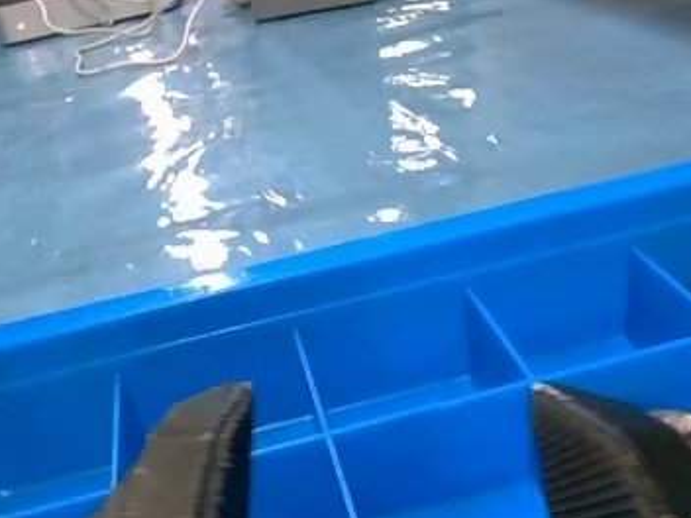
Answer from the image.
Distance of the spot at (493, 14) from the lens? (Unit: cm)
Estimated at 64.5 cm.
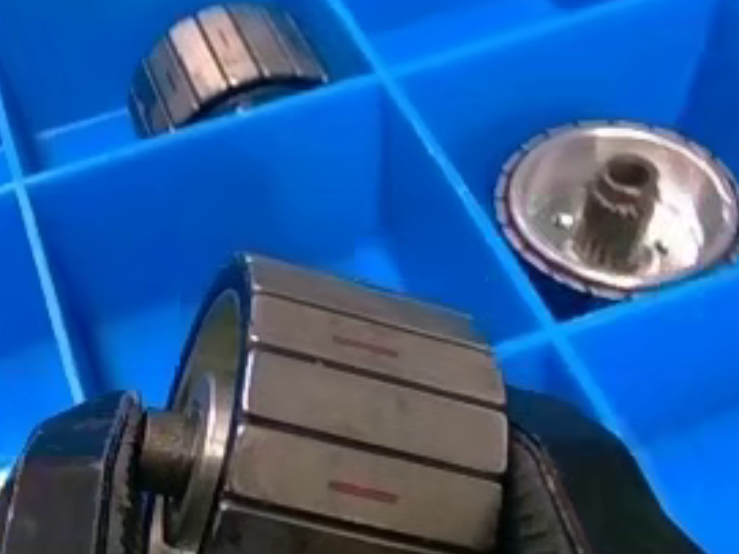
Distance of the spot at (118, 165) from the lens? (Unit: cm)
Estimated at 14.4 cm.
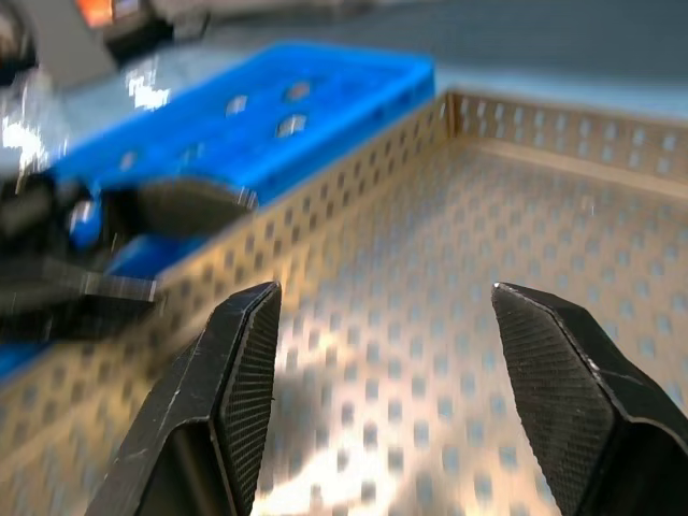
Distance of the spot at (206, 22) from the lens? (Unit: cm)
Estimated at 93.3 cm.
